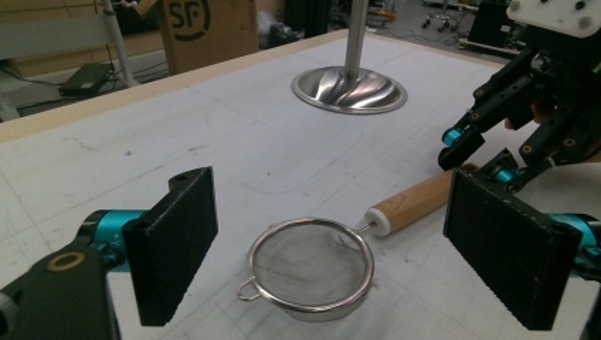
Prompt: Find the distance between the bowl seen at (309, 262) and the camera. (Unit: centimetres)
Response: That's 18.8 centimetres.

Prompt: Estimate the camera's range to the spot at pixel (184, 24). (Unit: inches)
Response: 63.9 inches, roughly.

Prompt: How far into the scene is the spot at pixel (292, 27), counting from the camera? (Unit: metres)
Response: That's 3.078 metres.

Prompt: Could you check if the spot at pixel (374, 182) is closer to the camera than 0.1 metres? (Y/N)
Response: N

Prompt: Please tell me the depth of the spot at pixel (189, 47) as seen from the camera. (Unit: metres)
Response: That's 1.697 metres.

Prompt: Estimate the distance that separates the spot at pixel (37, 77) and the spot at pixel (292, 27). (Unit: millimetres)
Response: Around 2134 millimetres.

